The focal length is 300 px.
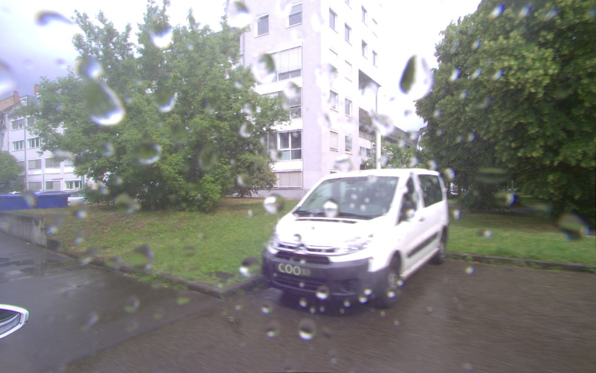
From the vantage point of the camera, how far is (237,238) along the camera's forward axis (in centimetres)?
804

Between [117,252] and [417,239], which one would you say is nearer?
[417,239]

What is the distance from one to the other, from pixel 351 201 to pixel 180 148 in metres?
7.63

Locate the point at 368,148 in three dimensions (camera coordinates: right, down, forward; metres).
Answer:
(12.93, -7.65, 56.05)

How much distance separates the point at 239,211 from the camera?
11925 mm

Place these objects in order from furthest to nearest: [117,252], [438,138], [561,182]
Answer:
1. [438,138]
2. [561,182]
3. [117,252]

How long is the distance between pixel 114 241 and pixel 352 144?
2183 centimetres

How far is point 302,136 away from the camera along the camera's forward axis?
23.3 metres

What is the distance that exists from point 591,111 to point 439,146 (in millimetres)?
12141

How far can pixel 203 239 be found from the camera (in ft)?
26.1

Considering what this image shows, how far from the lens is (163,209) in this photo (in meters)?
11.7

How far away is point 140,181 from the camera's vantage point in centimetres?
1098

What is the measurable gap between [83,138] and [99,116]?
86 cm

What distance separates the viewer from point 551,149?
34.5 feet

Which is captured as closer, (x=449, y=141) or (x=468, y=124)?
(x=468, y=124)

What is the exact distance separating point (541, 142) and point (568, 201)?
270cm

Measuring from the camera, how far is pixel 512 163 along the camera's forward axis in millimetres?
10833

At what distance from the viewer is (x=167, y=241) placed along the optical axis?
779 centimetres

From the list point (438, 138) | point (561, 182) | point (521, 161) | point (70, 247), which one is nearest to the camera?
point (70, 247)

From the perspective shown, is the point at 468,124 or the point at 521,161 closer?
the point at 521,161

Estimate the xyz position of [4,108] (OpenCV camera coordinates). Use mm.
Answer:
(-55571, -15114, 57671)

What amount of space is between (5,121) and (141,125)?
5848 centimetres

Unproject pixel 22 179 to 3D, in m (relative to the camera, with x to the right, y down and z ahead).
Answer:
(-42.24, -1.93, 46.72)
